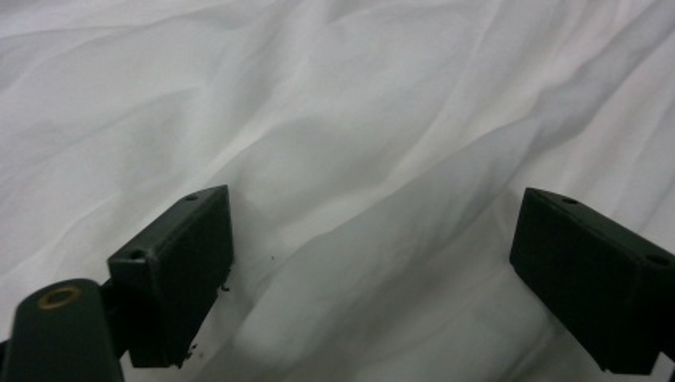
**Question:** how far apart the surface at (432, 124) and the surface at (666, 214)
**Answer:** 9.3 centimetres.

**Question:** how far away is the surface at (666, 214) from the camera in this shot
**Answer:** 12.9 centimetres.

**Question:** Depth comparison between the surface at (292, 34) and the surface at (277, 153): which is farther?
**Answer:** The surface at (292, 34).

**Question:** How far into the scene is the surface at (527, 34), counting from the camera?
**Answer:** 15.9 centimetres.

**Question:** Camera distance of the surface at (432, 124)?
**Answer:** 14.6 centimetres.

